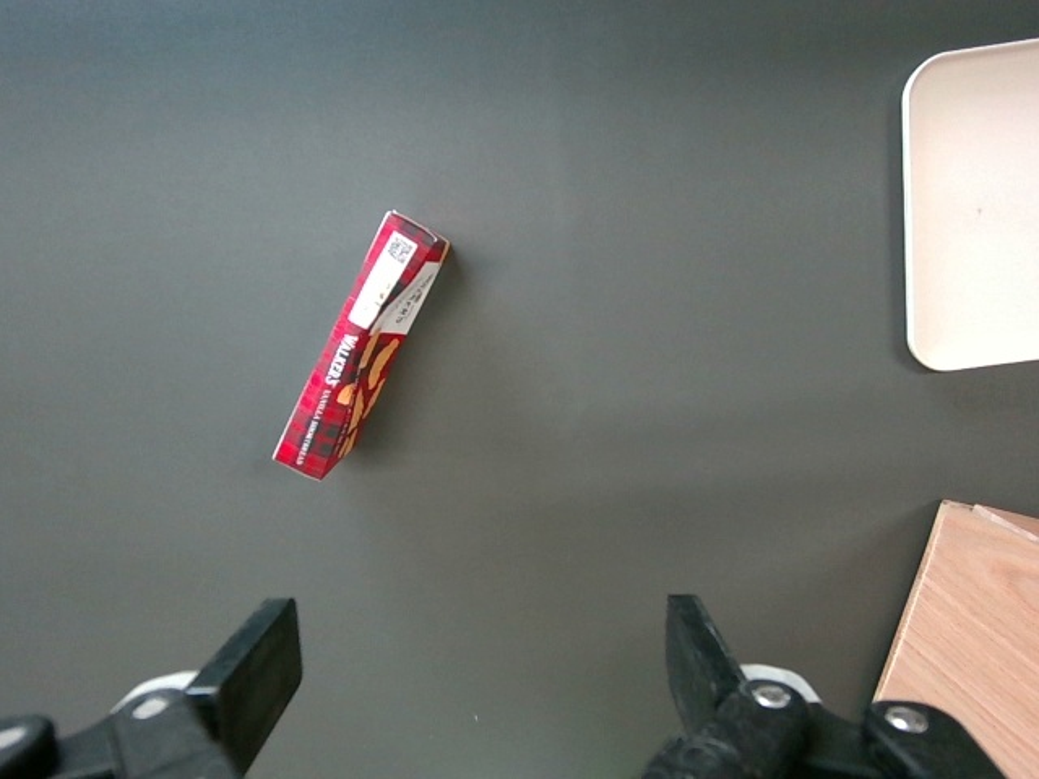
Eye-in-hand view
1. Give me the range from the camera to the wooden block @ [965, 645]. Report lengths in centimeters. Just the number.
52.6
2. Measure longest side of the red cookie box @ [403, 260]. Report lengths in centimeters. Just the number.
21.2
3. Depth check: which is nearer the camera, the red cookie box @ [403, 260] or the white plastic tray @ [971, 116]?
red cookie box
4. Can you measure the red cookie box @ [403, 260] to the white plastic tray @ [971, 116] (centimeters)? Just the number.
49.4
